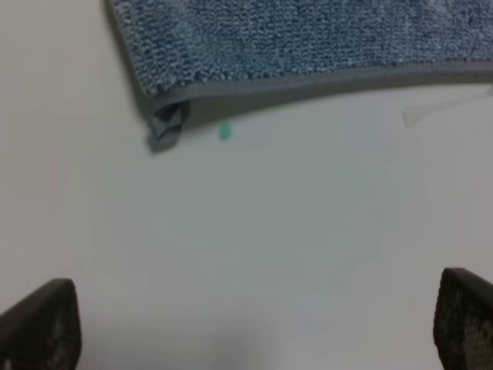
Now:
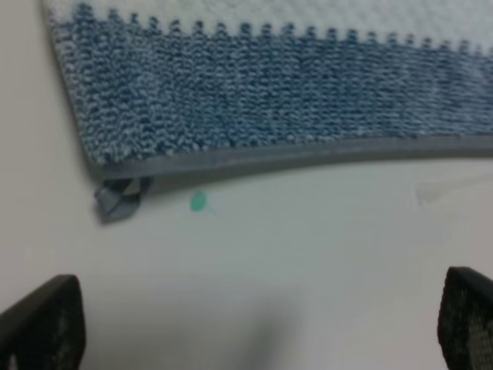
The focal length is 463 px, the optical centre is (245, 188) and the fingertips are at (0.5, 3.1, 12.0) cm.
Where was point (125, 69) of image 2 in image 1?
[167, 18]
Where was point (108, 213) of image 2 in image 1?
[158, 138]
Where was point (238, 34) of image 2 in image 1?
out of view
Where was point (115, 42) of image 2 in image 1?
[159, 0]
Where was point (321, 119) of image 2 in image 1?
[318, 54]
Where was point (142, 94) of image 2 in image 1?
[181, 37]
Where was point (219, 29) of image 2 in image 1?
out of view
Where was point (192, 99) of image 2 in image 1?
[216, 42]
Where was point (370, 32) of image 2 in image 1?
out of view
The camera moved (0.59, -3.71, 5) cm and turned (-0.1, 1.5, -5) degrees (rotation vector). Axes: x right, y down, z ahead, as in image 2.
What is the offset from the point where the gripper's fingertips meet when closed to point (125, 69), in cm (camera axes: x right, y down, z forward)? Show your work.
Match in image 1: (167, 18)
Lens distortion: small
Corrected for the turn = (167, 18) rotated by (0.1, -1.5, 5) degrees = (170, 10)
Disparity in y = 10 - 69 = -59 px
Pixels from centre = 10 - 188 = -178 px
Depth = (focal length × move down - pixels from centre × move ahead) / disparity = (463 × (-3.71) - (-178) × 5) / (-59) = (-1717.73 - (-890)) / (-59) = -827.73 / (-59) = 14.0 cm
Right of the camera = (x - centre x) × depth / focal length = (125 - 245) × 14.0 / 463 = -3.6 cm
Down from the camera = (y - centre y) × depth / focal length = (69 - 188) × 14.0 / 463 = -3.6 cm
From the fingertips = (right, down, depth) - fingertips = (-3.6, -3.6, 14.0) - (0.5, 3.1, 12.0) = (-4.1, -6.7, 2.0) cm
Between the fingers? no
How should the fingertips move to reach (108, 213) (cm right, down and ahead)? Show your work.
Match in image 1: (158, 138)
Lens distortion: small
Corrected for the turn = (158, 138) rotated by (0.1, -1.5, 5) degrees = (150, 129)
Disparity in y = 129 - 213 = -84 px
Pixels from centre = 129 - 188 = -59 px
Depth = (focal length × move down - pixels from centre × move ahead) / disparity = (463 × (-3.71) - (-59) × 5) / (-84) = (-1717.73 - (-295)) / (-84) = -1422.73 / (-84) = 16.9 cm
Right of the camera = (x - centre x) × depth / focal length = (108 - 245) × 16.9 / 463 = -5.0 cm
Down from the camera = (y - centre y) × depth / focal length = (213 - 188) × 16.9 / 463 = 0.9 cm
From the fingertips = (right, down, depth) - fingertips = (-5.0, 0.9, 16.9) - (0.5, 3.1, 12.0) = (-5.5, -2.2, 4.9) cm
Between the fingers? no
